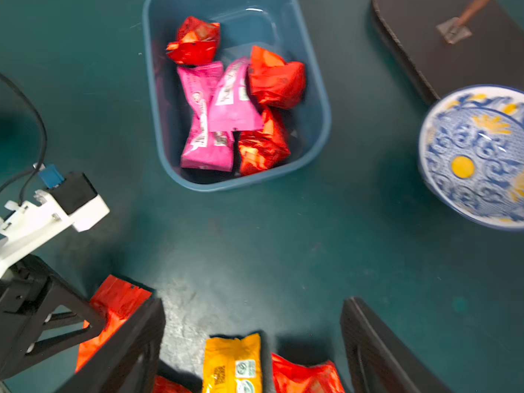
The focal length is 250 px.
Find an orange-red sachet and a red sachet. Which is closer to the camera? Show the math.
Orange-red sachet: pixel (303, 384), depth ≈ 21.8 cm
Red sachet: pixel (194, 48), depth ≈ 29.0 cm
Compare the depths: 21.8 < 29.0
Answer: orange-red sachet
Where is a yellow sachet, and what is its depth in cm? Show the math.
Position in the image: (231, 363)
Edges: (203, 367), (260, 367)
Size in pixels = 260 − 203 = 57 px
True size ≈ 5.4 cm
Distance from the camera = focal length × true size ÷ size in pixels = 250 × 5.4 ÷ 57 = 23.7 cm
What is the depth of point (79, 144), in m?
0.332
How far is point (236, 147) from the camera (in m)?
0.291
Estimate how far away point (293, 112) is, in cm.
29.8
